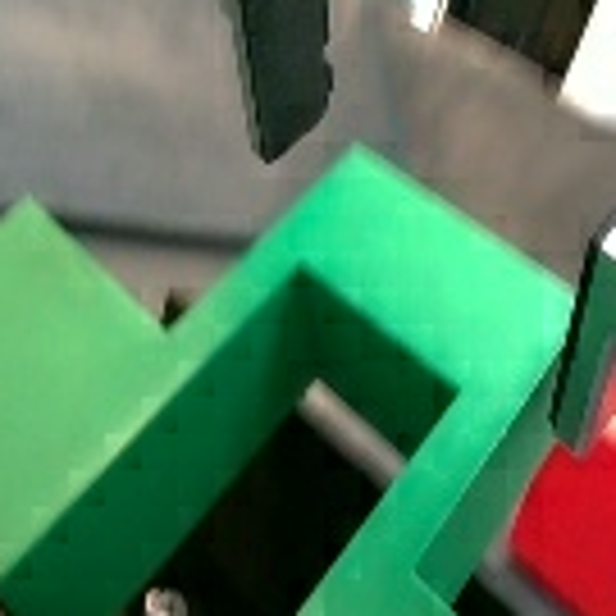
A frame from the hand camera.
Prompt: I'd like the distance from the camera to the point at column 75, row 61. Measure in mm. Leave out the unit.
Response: 370

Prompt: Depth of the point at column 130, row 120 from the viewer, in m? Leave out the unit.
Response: 0.39

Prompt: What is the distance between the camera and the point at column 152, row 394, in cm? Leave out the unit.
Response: 13

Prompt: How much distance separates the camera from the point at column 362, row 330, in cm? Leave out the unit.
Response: 14

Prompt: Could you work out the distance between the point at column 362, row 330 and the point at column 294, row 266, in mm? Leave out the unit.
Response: 18

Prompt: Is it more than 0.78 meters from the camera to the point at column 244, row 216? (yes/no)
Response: No

